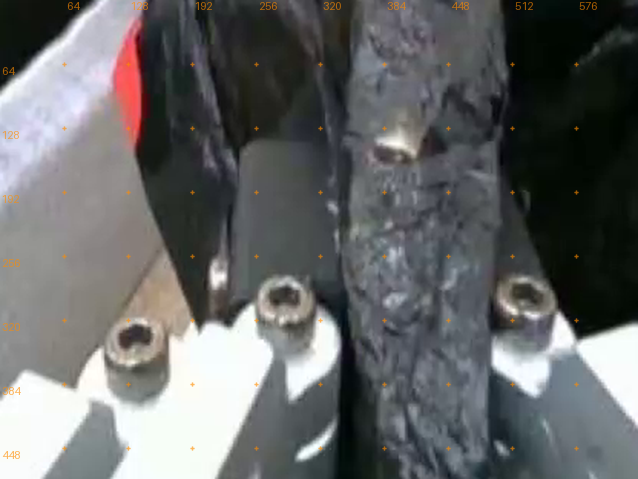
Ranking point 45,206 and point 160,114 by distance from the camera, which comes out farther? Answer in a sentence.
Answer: Checking point 45,206 against point 160,114, the farther from the camera turns out to be point 45,206.
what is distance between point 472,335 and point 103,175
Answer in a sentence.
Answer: The distance from point 472,335 to point 103,175 is 16.9 inches.
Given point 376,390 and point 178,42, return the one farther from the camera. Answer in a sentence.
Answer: In terms of distance to the camera, between point 376,390 and point 178,42 the larger belongs to point 178,42.
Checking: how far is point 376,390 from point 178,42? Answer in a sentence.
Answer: The Euclidean distance from point 376,390 to point 178,42 measures 3.0 inches.
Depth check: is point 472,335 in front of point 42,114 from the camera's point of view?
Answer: Yes.
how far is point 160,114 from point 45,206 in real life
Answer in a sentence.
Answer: Point 160,114 lies at a distance from point 45,206 of about 12.6 inches.
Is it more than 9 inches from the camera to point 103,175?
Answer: Yes.
